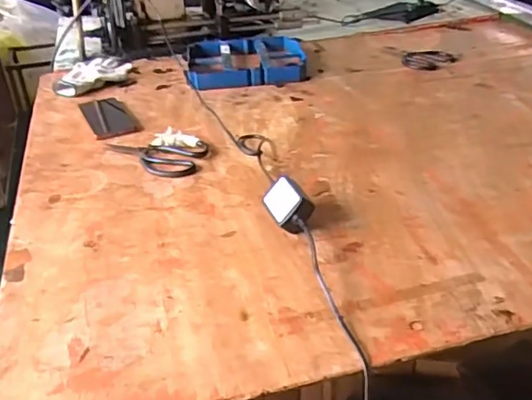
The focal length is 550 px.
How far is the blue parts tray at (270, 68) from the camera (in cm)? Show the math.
Edges: (186, 65), (306, 57)
Actual size: about 27.3 cm
Size in pixels = sqrt((306 - 186)^2 + (65 - 57)^2) = 120 px
Distance = focal length * actual size / size in pixels = 550 * 27.3 / 120 = 125.1 cm
